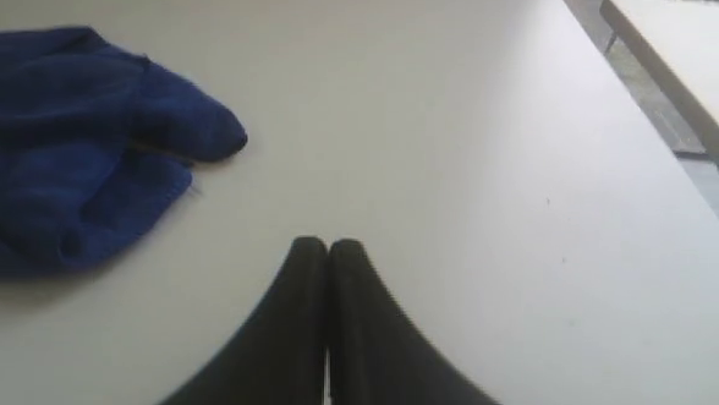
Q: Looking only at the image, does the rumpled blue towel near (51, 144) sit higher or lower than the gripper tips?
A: Higher.
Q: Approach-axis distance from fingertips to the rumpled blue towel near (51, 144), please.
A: Approximately 24.9 centimetres.
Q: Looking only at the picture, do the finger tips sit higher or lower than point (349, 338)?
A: Higher.
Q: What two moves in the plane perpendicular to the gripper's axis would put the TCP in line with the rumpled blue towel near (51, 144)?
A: 16.7 centimetres left / 7.2 centimetres down.
